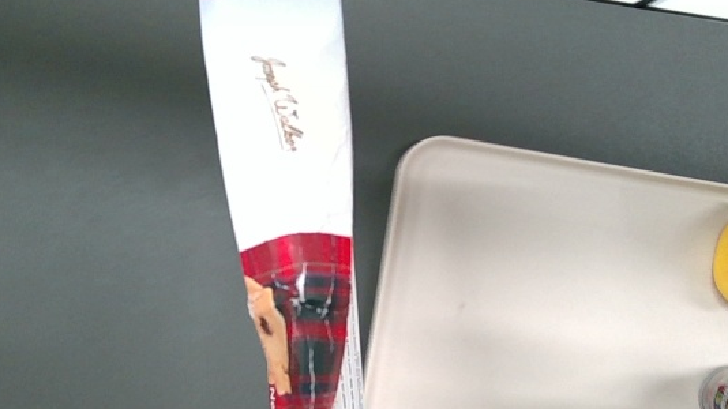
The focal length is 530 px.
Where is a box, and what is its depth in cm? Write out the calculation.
Pixel: (288, 203)
Endpoints: (237, 243), (352, 234)
Span in pixels = √((352 − 237)² + (243 − 234)²) = 115 px
True span ≈ 2.8 cm
Depth = focal length × true span / span in pixels = 530 × 2.8 / 115 = 12.9 cm
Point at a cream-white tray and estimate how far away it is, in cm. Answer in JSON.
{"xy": [520, 312], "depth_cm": 42.6}
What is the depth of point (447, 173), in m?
0.422
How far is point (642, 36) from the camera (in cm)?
42.7
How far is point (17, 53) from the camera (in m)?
0.413
